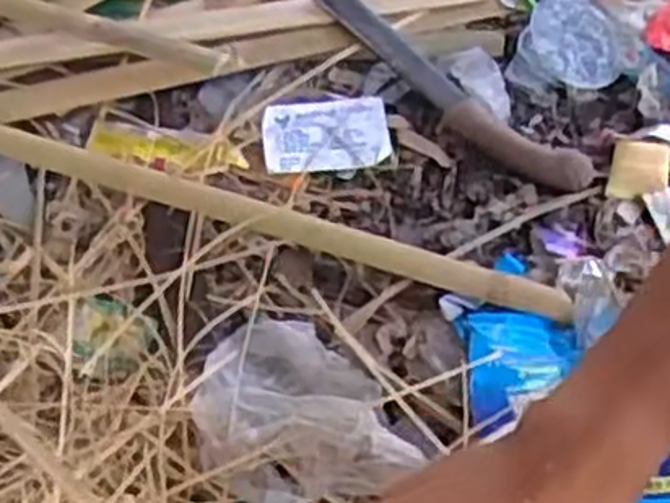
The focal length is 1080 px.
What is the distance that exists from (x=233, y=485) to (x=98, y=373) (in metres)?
0.158

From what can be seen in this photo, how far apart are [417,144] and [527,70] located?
128 millimetres

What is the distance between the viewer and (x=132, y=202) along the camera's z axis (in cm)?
88.4

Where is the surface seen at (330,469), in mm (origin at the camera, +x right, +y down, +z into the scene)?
(-3, 148, 728)

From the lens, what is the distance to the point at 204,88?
37.77 inches

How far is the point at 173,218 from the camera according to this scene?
2.887 feet

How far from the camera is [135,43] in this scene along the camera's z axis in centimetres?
95.3

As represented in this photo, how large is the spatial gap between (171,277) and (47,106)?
0.743 ft

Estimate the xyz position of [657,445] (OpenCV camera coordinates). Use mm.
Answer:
(120, 72, 391)

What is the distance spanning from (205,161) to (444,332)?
253mm

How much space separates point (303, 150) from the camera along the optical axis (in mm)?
921

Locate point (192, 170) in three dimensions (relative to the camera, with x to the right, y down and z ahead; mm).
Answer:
(-116, -67, 905)

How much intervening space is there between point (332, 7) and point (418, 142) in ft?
0.537

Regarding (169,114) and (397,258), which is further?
(169,114)

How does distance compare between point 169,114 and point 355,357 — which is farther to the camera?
point 169,114

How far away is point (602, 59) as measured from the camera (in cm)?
95.2

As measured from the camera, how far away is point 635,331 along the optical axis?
15.62 inches

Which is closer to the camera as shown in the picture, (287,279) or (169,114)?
(287,279)

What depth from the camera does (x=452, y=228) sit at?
882mm

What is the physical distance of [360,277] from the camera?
2.823ft

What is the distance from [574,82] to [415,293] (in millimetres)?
255
